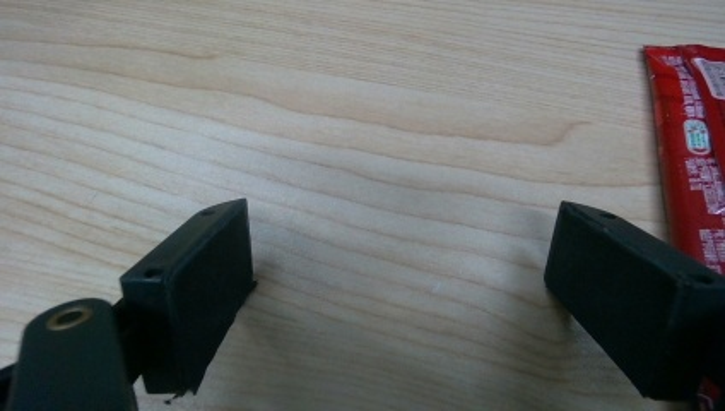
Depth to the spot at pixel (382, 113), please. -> roughly 12.8 cm
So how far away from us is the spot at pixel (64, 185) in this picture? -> roughly 11.6 cm
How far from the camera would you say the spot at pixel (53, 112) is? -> roughly 13.0 cm
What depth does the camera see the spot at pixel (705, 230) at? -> roughly 9.8 cm
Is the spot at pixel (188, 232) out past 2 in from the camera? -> yes
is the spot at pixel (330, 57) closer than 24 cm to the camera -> yes
